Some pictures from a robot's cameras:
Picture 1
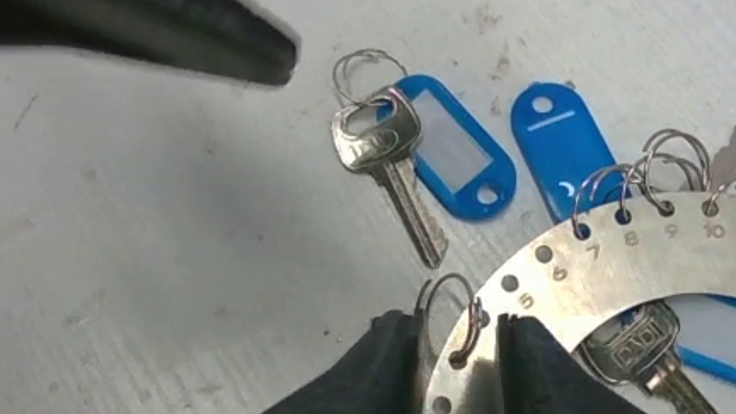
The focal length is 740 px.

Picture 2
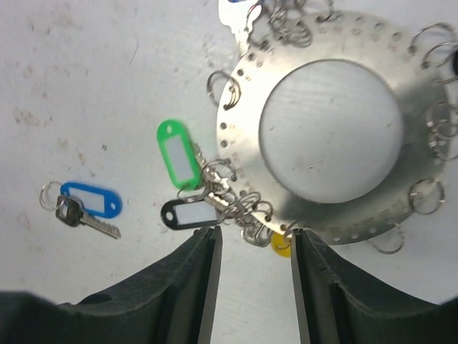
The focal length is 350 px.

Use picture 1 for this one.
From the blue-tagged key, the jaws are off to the left as seen in the photo.
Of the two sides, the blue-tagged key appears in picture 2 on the left.
